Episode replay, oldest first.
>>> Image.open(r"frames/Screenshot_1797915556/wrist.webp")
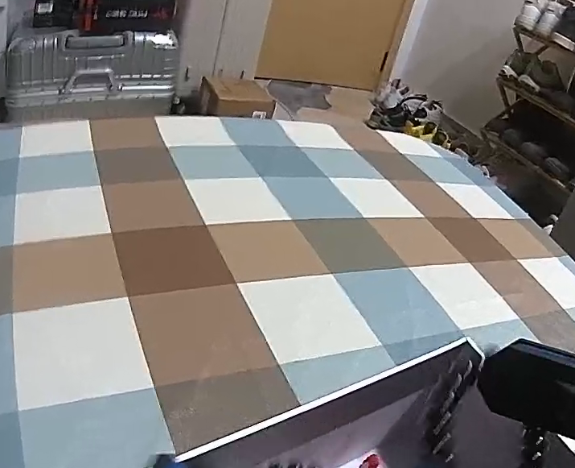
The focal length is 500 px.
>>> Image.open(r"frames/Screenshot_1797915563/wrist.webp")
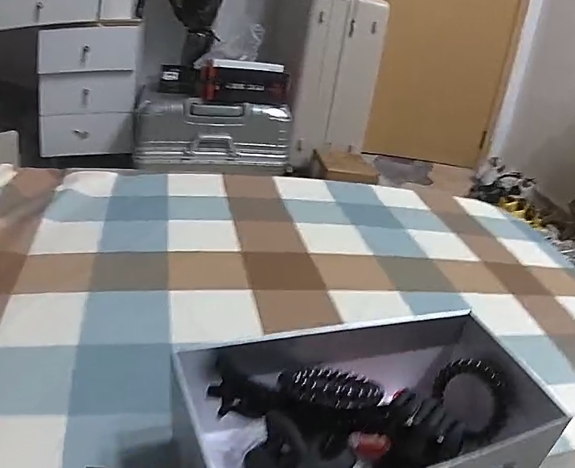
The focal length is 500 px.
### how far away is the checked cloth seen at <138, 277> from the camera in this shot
15.0 inches.

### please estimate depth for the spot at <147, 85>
62.4 inches.

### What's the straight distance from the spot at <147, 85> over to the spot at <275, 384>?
60.4 inches.

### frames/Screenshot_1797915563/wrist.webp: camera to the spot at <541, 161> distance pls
86.1 inches.

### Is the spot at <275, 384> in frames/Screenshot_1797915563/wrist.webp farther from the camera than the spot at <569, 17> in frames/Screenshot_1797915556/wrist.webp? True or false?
False.

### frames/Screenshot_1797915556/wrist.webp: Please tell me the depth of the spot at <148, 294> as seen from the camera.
10.3 inches.

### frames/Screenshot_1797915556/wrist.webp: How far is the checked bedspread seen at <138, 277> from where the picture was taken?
10.7 inches.

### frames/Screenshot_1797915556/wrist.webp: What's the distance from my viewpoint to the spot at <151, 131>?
17.4 inches.

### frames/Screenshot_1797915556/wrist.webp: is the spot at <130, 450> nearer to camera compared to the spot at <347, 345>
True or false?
True.

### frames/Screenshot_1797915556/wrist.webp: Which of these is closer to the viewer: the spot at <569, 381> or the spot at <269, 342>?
The spot at <569, 381>.

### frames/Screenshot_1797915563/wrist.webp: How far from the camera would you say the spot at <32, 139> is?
65.7 inches.

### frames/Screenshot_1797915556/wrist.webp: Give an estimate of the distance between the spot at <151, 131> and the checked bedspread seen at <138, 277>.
8.4 inches.

